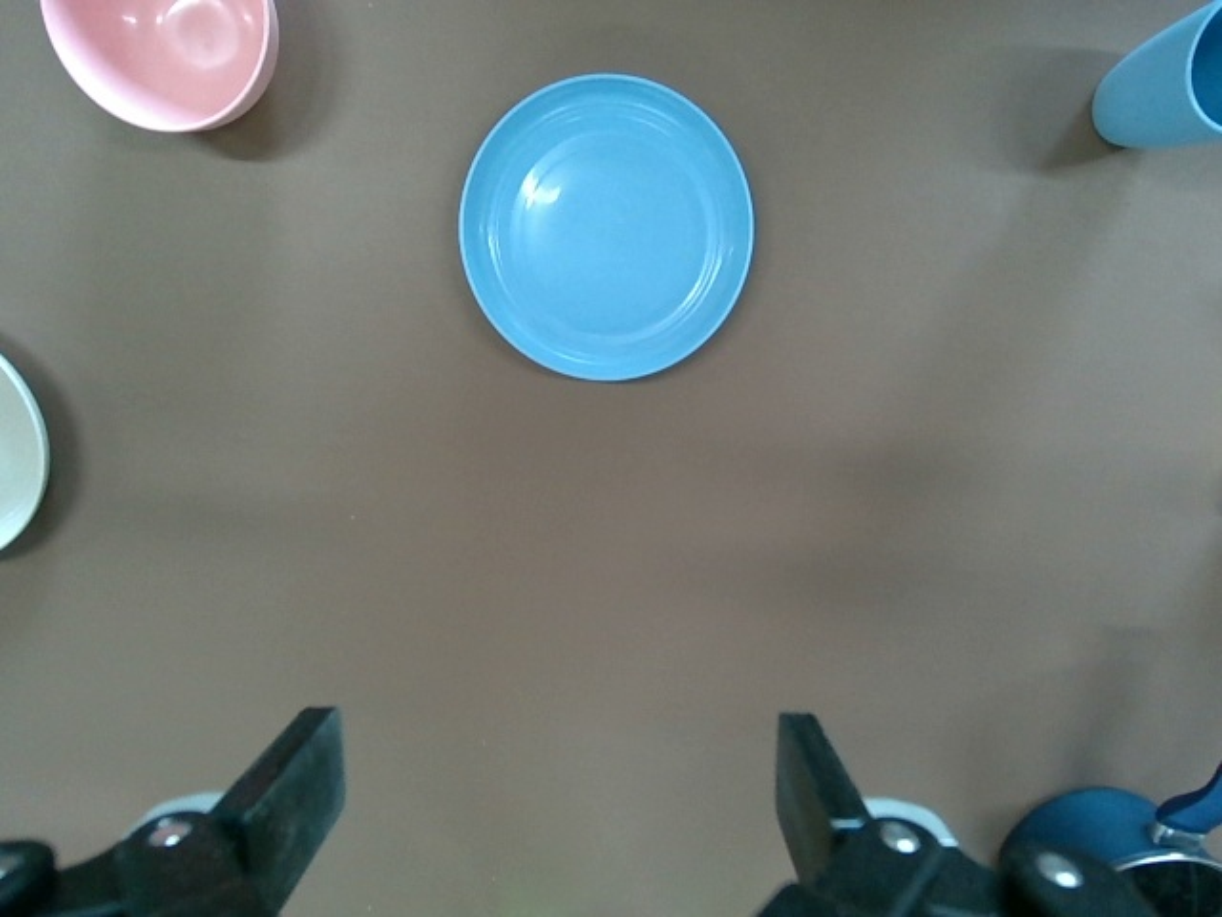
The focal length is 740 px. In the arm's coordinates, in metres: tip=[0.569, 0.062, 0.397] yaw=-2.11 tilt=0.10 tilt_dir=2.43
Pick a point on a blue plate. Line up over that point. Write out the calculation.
Blue plate: pixel (608, 224)
Spot straight below the gripper: (605, 426)
Gap right in the picture ≈ 0.005 m
Gap up in the picture ≈ 0.144 m
Picture right, in the arm's axes = (cos(yaw), sin(yaw)) = (cos(-2.11), sin(-2.11)) = (-0.513, -0.858)
Picture up, in the arm's axes = (-sin(yaw), cos(yaw)) = (0.858, -0.513)
Move = gap right × picture right + gap up × picture up = 0.005 × (-0.513, -0.858) + 0.144 × (0.858, -0.513) = (0.121, -0.078) m
New position = tip + move = (0.569, 0.062) + (0.121, -0.078) = (0.690, -0.016) m
Distance to move = √(0.121² + (-0.078)²) = 0.144 m
Lined up already (within 0.02 m)? 0.144 ≥ 0.02, so no
